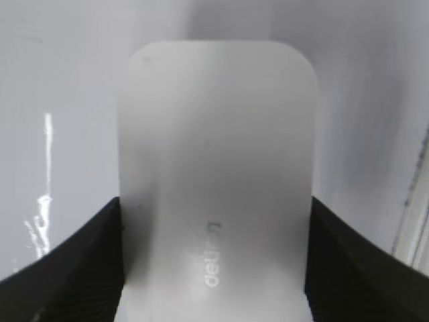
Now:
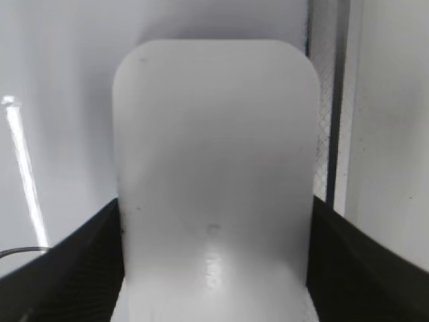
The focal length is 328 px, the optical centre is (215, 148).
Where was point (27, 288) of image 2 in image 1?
on the gripper
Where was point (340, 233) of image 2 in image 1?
on the gripper
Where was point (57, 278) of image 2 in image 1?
on the gripper
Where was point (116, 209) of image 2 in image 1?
on the gripper
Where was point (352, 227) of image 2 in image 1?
on the gripper
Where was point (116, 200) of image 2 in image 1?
on the gripper
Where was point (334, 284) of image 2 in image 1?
on the gripper
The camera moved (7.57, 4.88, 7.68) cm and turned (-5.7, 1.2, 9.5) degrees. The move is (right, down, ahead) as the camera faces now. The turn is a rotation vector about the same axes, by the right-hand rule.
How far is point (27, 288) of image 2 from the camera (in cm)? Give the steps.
Match in image 1: it moves with the camera, so can't triangulate
Depth: about 6.7 cm
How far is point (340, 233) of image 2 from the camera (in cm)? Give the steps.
Match in image 1: it moves with the camera, so can't triangulate
Depth: about 9.0 cm
